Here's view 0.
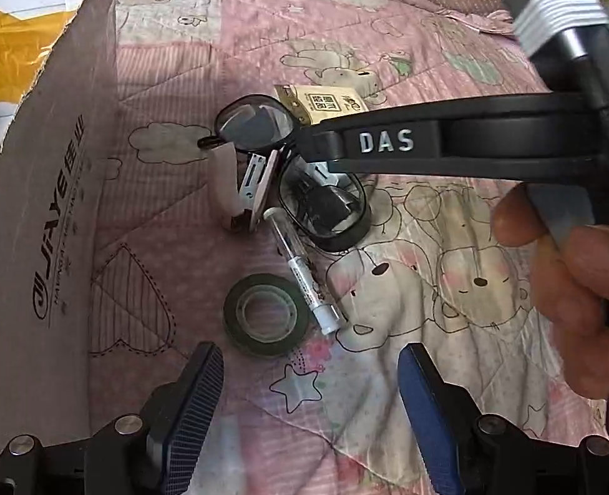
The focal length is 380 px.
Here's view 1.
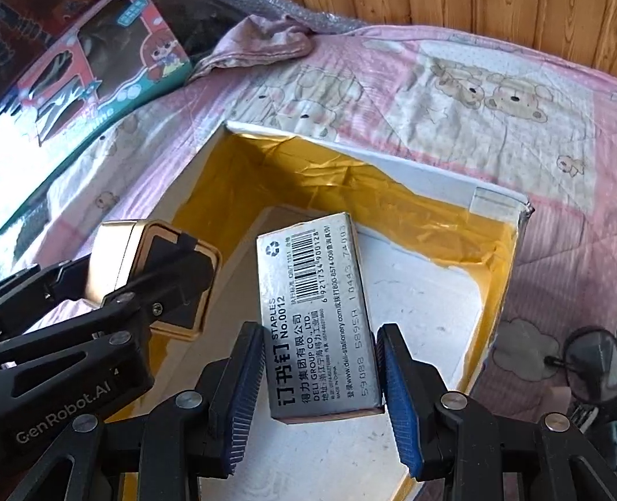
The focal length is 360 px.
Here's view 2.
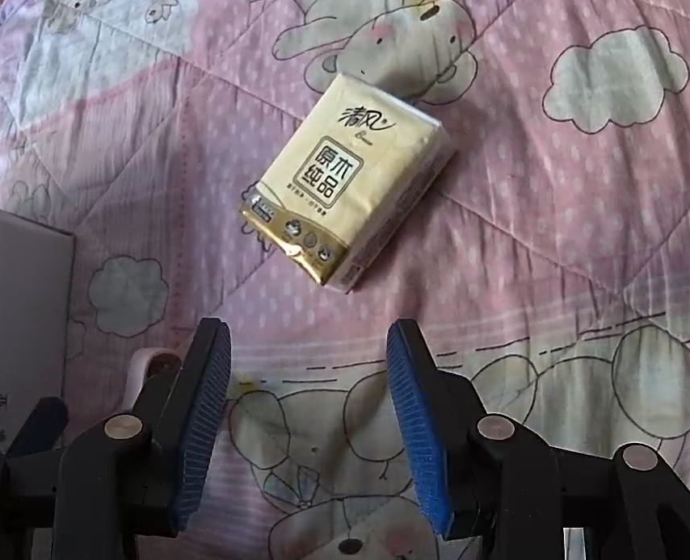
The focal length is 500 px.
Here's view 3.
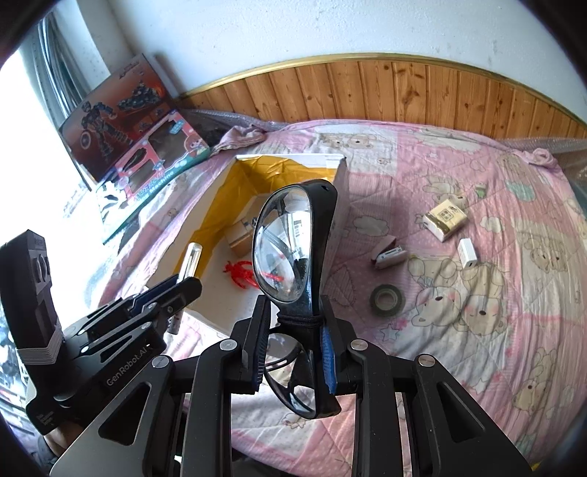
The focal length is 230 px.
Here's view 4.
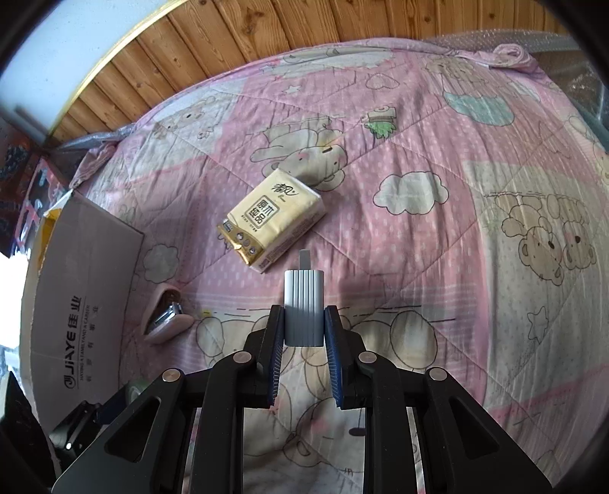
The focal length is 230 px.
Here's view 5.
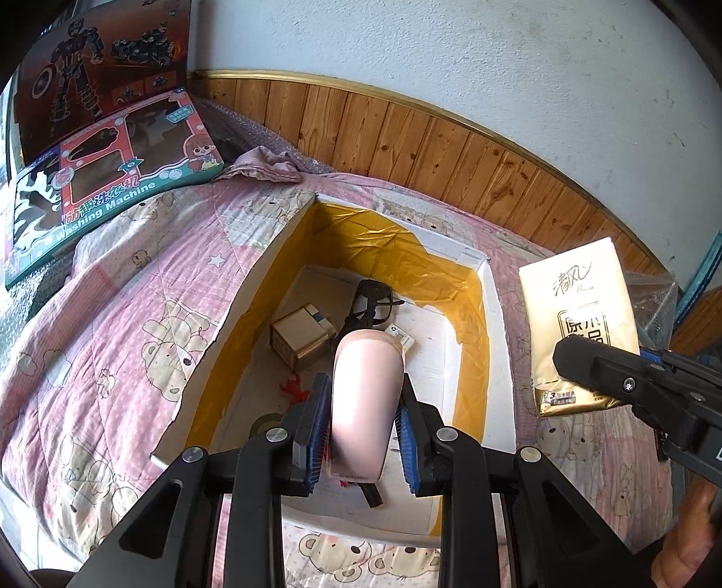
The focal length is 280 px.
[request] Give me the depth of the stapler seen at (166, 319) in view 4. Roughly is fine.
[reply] 17 cm
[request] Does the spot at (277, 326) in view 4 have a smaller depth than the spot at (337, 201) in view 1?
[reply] Yes
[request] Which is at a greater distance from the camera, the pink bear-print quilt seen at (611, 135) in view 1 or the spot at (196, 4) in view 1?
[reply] The spot at (196, 4) in view 1
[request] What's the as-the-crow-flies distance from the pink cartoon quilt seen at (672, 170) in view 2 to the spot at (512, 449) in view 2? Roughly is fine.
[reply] 14 cm
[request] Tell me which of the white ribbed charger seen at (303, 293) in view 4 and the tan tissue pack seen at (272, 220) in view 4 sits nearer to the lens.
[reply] The white ribbed charger
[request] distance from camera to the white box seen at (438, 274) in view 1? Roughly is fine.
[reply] 28 cm
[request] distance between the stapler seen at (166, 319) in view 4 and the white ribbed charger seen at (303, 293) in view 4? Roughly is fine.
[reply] 14 cm
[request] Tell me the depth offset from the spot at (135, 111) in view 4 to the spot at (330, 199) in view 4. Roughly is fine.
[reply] -21 cm
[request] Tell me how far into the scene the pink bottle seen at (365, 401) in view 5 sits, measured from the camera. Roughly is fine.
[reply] 9 cm
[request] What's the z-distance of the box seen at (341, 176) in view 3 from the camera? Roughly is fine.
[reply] 33 cm
